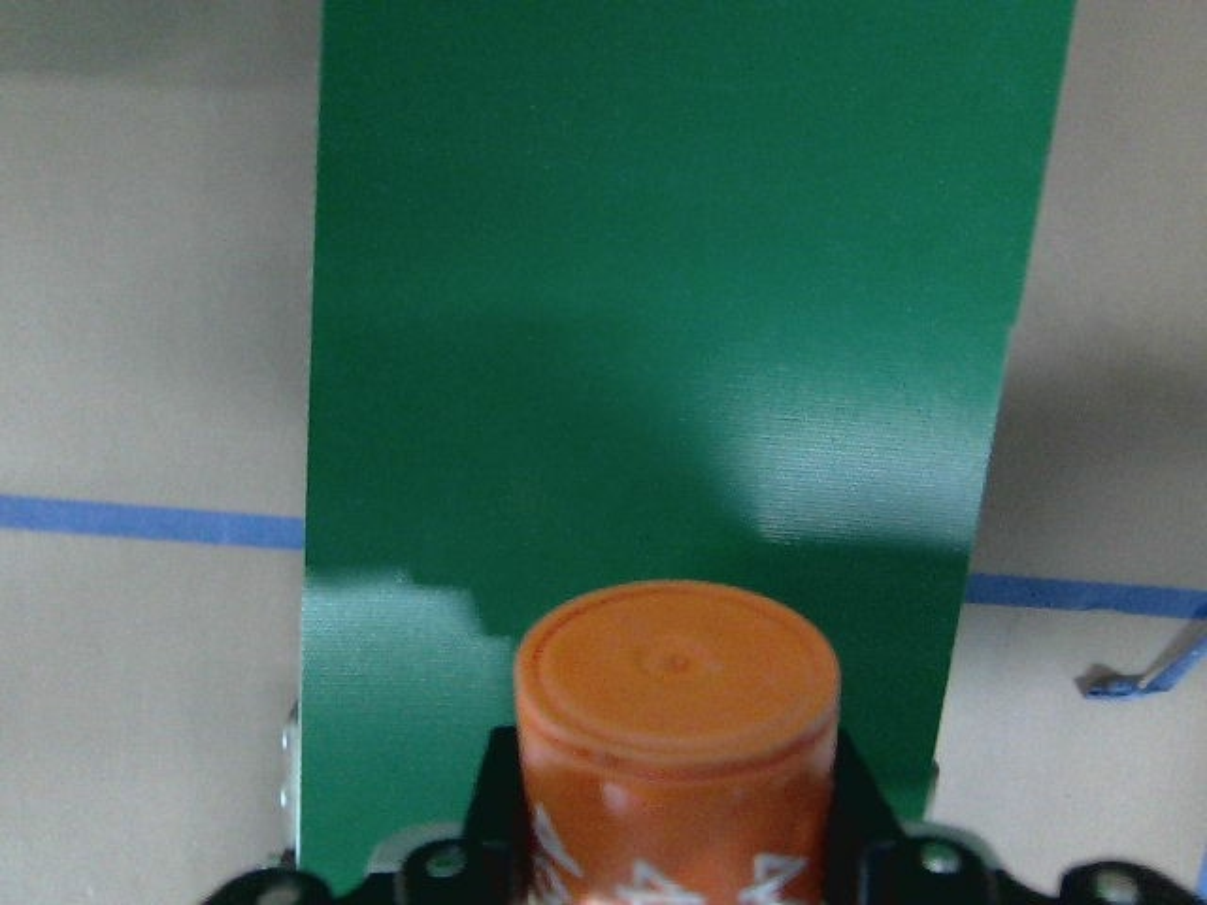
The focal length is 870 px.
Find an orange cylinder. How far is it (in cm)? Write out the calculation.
Location: (676, 702)
Edge pixels: (521, 742), (834, 742)
Size in the image = 834 - 521 = 313 px
Physical size: about 4.4 cm
Depth = focal length * physical size / size in the image = 870 * 4.4 / 313 = 12.2 cm
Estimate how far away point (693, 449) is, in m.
0.184
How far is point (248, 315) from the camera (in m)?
0.243
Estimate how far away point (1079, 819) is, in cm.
29.9
